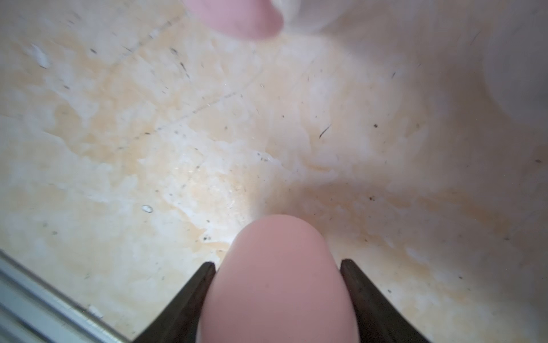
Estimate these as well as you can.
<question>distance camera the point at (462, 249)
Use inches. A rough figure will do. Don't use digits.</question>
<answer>five inches</answer>
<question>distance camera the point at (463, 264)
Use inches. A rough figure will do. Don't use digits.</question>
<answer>five inches</answer>
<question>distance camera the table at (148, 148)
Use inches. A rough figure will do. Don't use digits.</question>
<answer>five inches</answer>
